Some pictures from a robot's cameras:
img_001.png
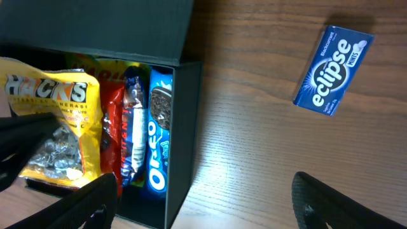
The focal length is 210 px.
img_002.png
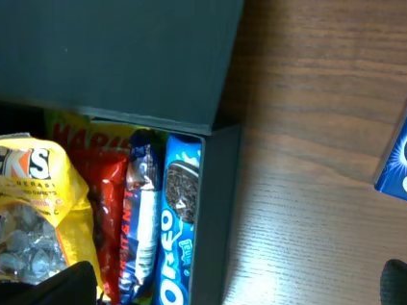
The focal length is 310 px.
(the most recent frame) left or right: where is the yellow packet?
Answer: Left.
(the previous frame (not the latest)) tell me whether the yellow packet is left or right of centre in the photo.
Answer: Left.
